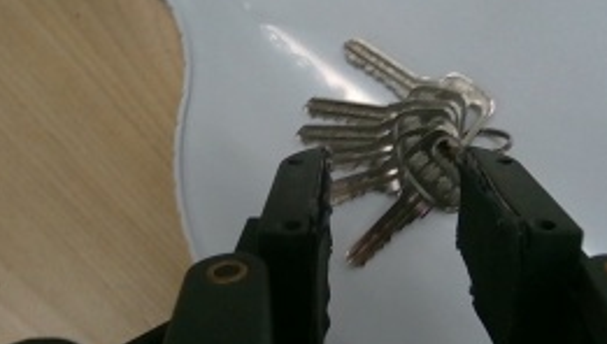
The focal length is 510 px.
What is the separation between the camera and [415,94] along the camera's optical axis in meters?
0.16

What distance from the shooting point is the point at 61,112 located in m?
0.19

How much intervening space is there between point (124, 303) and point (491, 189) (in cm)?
14.1

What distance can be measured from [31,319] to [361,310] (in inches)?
4.59

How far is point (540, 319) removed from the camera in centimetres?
7.3

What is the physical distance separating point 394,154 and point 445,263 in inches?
1.51

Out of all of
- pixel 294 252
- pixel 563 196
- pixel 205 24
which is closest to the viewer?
pixel 294 252

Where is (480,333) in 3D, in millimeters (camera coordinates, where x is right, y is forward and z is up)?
(54, 151, -50)

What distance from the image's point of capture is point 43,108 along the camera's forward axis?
0.637 feet

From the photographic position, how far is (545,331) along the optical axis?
7.4cm

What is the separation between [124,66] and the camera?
0.627 ft

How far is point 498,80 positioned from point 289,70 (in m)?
0.07

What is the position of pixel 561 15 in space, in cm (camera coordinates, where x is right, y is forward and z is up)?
(8.6, 15.8, 5.2)

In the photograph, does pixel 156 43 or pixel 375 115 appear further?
pixel 156 43

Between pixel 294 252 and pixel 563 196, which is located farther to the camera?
pixel 563 196

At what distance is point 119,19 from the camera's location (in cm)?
19.3

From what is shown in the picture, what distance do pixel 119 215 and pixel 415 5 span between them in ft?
0.41

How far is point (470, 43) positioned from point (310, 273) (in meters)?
0.12

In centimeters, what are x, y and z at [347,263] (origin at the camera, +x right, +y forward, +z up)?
(1.4, 16.0, -2.9)

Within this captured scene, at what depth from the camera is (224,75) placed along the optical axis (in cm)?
17.2

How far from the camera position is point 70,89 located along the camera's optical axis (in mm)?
193

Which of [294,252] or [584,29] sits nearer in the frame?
[294,252]

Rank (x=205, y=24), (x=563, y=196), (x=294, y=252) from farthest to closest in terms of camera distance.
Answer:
(x=205, y=24) → (x=563, y=196) → (x=294, y=252)
